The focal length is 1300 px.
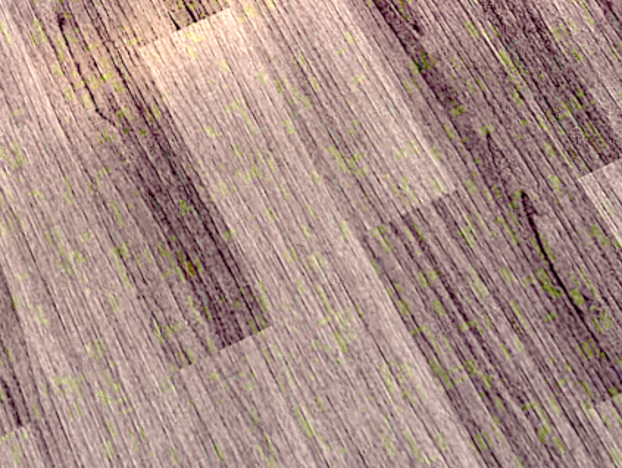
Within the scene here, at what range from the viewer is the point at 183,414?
1.35m

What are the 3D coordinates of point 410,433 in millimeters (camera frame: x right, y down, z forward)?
(101, 201, 1301)

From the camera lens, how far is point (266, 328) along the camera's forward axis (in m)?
1.38

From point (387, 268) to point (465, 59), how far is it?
0.28 meters

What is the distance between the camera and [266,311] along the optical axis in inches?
54.7

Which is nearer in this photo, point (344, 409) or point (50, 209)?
point (344, 409)

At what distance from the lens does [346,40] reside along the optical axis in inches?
60.6

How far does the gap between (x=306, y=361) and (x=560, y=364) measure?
26 cm

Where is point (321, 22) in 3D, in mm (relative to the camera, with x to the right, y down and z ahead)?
(13, -248, 1554)

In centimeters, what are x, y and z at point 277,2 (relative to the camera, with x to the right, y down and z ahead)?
(-4, -28, 158)

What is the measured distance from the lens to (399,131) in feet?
4.82

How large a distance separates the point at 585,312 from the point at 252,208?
0.38 m

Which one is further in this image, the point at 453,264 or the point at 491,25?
the point at 491,25

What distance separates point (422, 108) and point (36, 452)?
0.57 meters

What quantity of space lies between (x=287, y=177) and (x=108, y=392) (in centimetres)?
31

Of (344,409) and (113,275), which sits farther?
(113,275)

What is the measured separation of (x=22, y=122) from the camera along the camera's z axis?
155 centimetres

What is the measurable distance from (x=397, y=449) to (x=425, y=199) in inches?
11.3

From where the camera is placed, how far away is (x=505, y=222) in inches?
54.9

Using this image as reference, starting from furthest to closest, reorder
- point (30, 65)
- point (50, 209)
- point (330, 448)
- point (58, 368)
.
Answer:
point (30, 65) > point (50, 209) > point (58, 368) > point (330, 448)

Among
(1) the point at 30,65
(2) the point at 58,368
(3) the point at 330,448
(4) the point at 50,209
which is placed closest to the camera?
(3) the point at 330,448

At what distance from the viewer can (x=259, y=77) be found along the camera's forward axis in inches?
60.3

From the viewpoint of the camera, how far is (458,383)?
4.33 feet
